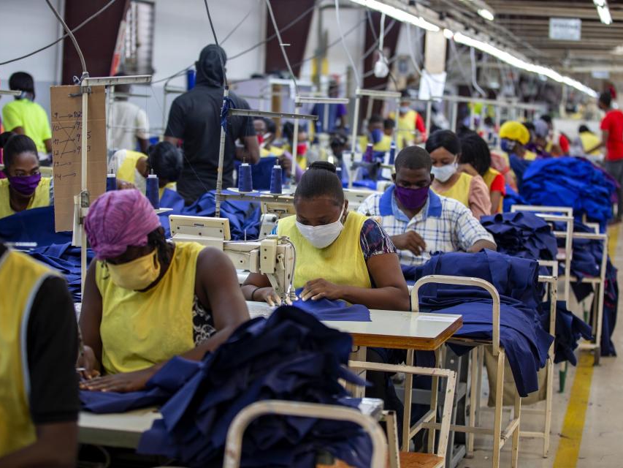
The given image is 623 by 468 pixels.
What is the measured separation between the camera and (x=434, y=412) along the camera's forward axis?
12.4 feet

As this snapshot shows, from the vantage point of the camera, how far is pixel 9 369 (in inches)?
69.6

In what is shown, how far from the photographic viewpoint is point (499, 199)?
6288mm

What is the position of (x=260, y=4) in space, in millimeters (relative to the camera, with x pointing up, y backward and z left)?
(3464, -14559, 771)

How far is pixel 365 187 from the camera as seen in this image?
7343 mm

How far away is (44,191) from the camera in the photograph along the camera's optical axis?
4.80 m

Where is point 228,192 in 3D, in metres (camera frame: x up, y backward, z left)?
(0.19, -4.49, 0.38)

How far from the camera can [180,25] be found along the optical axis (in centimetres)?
1266

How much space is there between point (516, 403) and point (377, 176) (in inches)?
156

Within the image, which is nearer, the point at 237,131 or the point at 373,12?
the point at 237,131

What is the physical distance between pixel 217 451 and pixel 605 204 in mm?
5636

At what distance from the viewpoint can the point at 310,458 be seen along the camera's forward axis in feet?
6.37

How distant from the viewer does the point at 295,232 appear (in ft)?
12.0

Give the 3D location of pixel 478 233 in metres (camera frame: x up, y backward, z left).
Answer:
(0.00, -4.58, -0.79)

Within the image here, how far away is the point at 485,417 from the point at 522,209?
1516mm

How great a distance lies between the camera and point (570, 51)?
84.4 ft

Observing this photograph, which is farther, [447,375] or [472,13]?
[472,13]

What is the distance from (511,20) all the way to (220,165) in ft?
44.4

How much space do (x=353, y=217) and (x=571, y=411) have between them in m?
2.32

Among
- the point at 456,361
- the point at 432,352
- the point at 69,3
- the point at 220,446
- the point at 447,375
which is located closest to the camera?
the point at 220,446

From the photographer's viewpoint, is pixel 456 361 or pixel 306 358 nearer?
pixel 306 358

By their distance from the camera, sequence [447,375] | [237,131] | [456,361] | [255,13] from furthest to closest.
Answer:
[255,13], [237,131], [456,361], [447,375]

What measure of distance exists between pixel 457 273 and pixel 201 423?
226 centimetres
